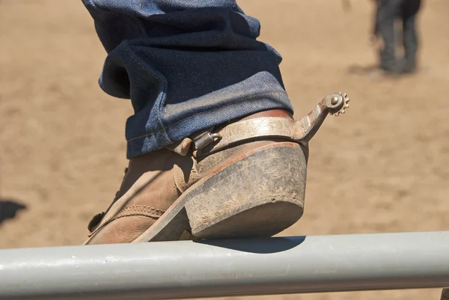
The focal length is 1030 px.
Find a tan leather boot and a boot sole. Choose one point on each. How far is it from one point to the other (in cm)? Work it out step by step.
Tan leather boot: pixel (217, 181), depth ≈ 78.3 cm
Boot sole: pixel (240, 199), depth ≈ 76.5 cm
Gap across the image ≈ 2.2 cm
Depth gap = 78.3 - 76.5 = 1.8 cm
Distance = √(gap across the image² + depth gap²) = √(2.2² + 1.8²) = 2.8 cm
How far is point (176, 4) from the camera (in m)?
0.822
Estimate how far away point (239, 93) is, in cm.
80.1
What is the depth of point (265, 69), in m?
0.824
